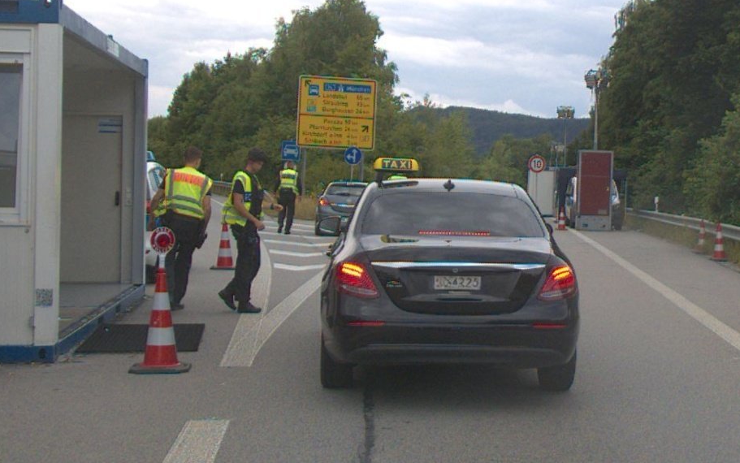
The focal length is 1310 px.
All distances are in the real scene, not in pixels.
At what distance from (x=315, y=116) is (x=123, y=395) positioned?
47.4 metres

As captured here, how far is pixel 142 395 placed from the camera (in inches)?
370

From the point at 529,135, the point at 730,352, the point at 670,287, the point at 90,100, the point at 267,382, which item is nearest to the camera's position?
the point at 267,382

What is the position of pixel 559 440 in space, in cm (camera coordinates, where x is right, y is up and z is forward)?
(114, -120, 787)

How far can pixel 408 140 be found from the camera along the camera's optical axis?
6705 cm

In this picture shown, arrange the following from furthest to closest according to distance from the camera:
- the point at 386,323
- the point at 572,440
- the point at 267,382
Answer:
1. the point at 267,382
2. the point at 386,323
3. the point at 572,440

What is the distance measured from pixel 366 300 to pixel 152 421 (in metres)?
1.50

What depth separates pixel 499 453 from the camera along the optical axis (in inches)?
298

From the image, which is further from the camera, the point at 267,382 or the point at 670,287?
the point at 670,287

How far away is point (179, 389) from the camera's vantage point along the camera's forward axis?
10.0 m

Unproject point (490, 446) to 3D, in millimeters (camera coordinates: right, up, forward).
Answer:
(689, -1173, 7540)

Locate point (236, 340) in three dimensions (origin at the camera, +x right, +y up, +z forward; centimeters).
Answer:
(-121, -95, 1227)

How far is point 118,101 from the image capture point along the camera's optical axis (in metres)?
16.6

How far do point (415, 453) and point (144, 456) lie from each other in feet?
5.09

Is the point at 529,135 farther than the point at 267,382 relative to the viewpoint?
Yes

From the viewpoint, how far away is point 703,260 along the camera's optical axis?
2704 cm

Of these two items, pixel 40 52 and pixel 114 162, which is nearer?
pixel 40 52

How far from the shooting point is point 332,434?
7946 mm

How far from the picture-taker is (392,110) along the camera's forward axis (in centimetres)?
6776

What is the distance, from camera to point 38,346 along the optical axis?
1074 centimetres

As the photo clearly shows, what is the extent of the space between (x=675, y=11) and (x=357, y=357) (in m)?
39.6

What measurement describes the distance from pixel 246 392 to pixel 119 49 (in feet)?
18.4

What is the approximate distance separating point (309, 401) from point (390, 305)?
1.01 m
